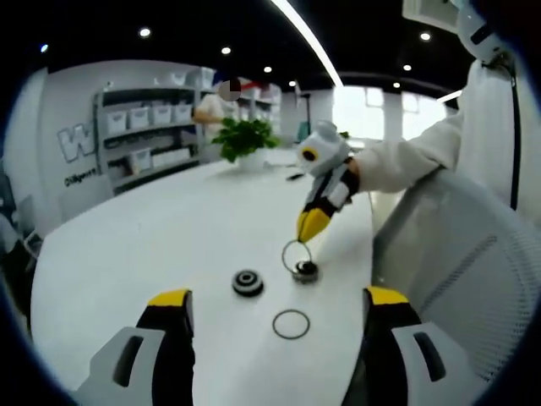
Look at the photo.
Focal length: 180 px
**Question:** Taking depth into account, what's the distance between pixel x=261, y=295 and pixel x=390, y=123? A rough figure will do. Tell me briefly.
**Answer:** Pixel x=390, y=123 lies at a distance from pixel x=261, y=295 of about 5.6 m.

**Question:** I'd like the distance from the camera to pixel x=197, y=101. A rough figure will do. Tell me briefly.
**Answer:** The camera sees pixel x=197, y=101 at a depth of 2.1 m.

**Question:** Could you estimate how much farther pixel x=202, y=90 is from the camera than pixel x=421, y=185? A rough figure will do. Tell me briefly.
**Answer:** Pixel x=202, y=90 sits deeper in the scene than pixel x=421, y=185, by 1.8 m.

**Question:** How far is pixel x=170, y=69 from me, looking through this camera? A rough figure will do. Tell me briefly.
**Answer:** Seen from the camera, pixel x=170, y=69 lies at a depth of 1.9 m.

**Question:** Say the depth of pixel x=261, y=295. A rough figure will do. Tell me briefly.
**Answer:** Pixel x=261, y=295 appears at a camera distance of 0.2 m.

